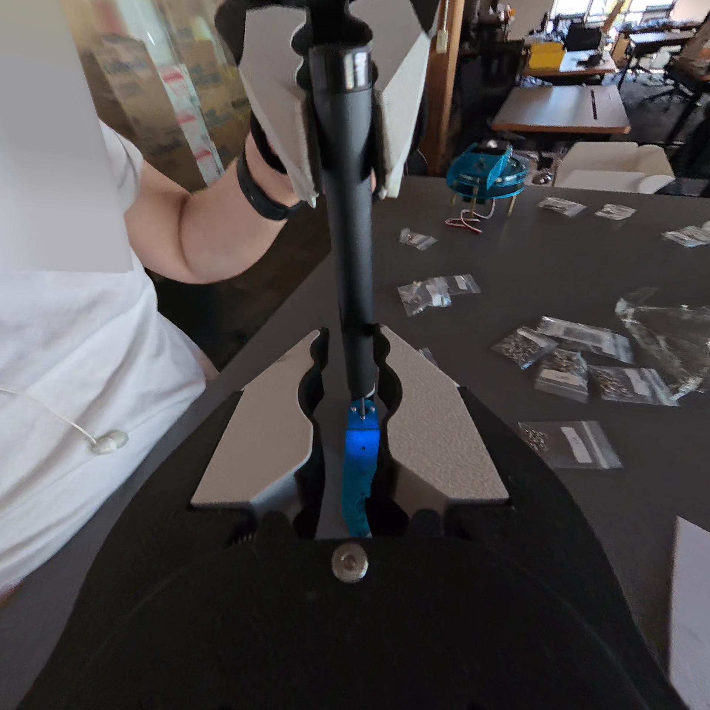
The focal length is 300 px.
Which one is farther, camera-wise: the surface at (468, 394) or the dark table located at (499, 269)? Looks like the dark table located at (499, 269).
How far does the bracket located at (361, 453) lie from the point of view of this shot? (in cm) Roughly 20.0 cm from the viewpoint.
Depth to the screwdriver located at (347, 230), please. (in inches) That's 4.2 in.
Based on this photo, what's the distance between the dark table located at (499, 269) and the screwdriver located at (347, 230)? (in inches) Estimated: 14.9 in.
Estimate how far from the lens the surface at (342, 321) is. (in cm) Looks like 13.8 cm.
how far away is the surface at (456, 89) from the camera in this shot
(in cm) Looks like 477.2 cm.
